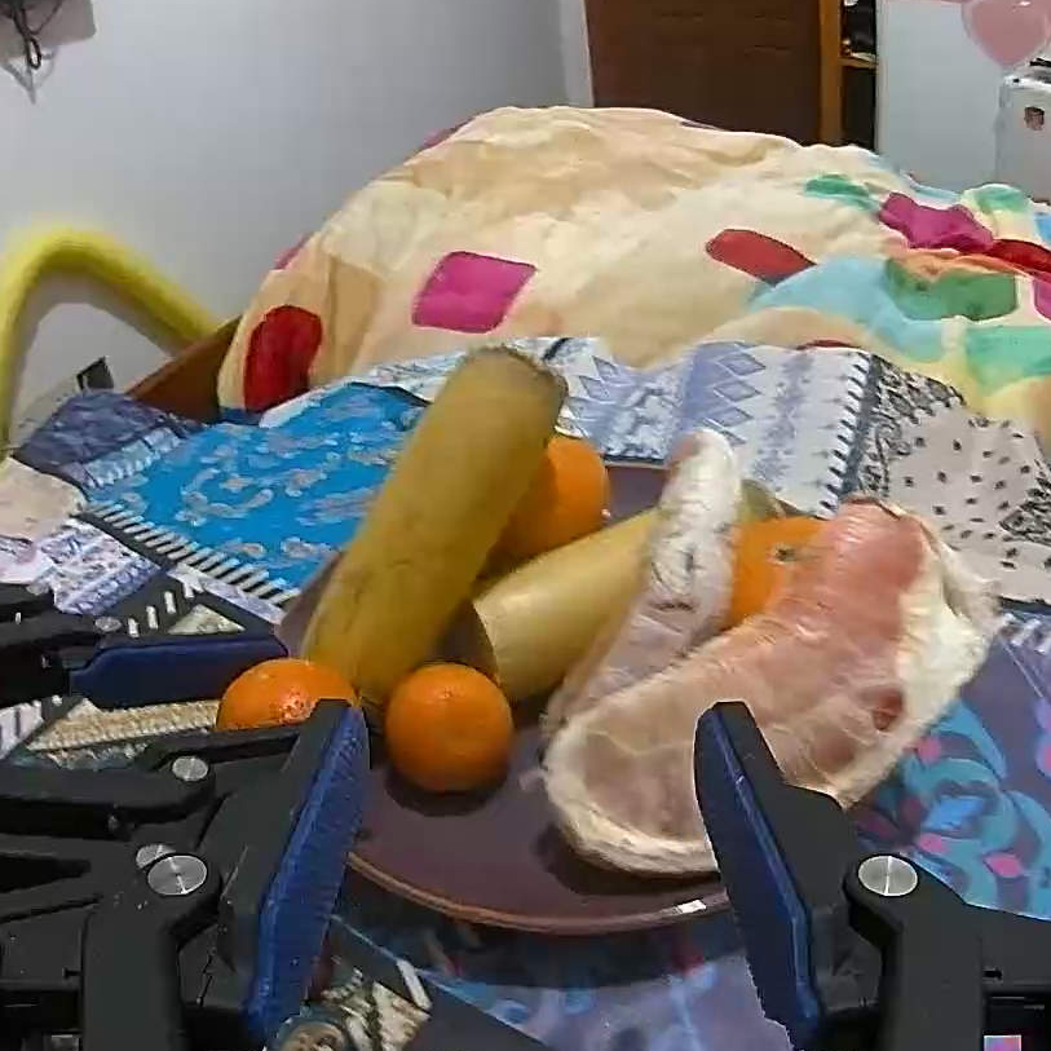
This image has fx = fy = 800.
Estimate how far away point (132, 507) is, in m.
0.36
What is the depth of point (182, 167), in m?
1.29
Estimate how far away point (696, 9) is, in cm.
214.7
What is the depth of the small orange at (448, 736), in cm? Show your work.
Actual size ≈ 3.3 cm
Edge pixels: (448, 663), (448, 791)
Apparent size = 791 − 663 = 128 px
Depth = focal length × actual size / apparent size = 800 × 3.3 / 128 = 20.6 cm
